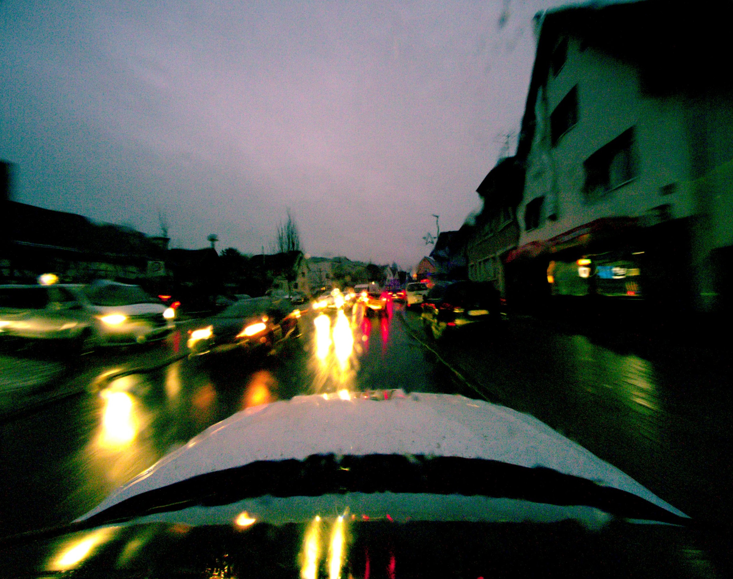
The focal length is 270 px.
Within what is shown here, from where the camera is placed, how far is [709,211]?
5651mm

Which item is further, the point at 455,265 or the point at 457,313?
the point at 455,265

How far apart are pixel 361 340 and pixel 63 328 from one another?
8.21m

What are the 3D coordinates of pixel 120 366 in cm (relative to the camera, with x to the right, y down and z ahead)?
(-574, 178, 627)

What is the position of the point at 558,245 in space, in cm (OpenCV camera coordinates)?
(627, -141, 920)

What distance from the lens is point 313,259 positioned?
69813 mm

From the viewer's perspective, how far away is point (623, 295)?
296 inches

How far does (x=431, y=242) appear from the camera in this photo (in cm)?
2636

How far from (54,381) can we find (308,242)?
18.4 metres

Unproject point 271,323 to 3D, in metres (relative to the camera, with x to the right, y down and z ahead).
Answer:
(-2.56, 0.90, 7.01)

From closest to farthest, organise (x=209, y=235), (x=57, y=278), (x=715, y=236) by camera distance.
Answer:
(x=715, y=236)
(x=209, y=235)
(x=57, y=278)

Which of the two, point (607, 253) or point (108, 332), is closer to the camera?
point (108, 332)

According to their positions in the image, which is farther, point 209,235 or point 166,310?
point 209,235

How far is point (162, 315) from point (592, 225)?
484 inches

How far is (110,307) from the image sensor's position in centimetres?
744

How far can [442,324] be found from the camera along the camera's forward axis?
7507mm

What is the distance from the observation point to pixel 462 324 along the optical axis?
7.20 meters

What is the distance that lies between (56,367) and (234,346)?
419 centimetres

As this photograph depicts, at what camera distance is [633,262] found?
283 inches

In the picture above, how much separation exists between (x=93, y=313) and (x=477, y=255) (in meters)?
22.4

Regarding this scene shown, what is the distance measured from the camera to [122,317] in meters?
7.35

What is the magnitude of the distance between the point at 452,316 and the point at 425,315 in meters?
3.35

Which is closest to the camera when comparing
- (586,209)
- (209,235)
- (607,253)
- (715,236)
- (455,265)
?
(715,236)
